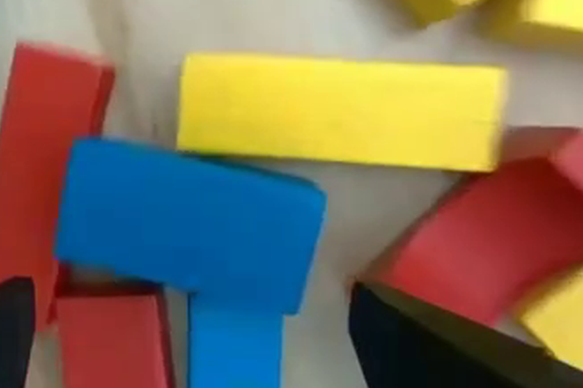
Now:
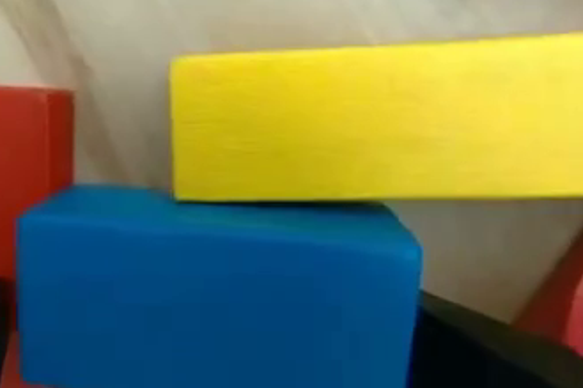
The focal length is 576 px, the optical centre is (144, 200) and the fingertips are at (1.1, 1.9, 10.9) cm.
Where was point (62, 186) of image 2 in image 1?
[97, 128]
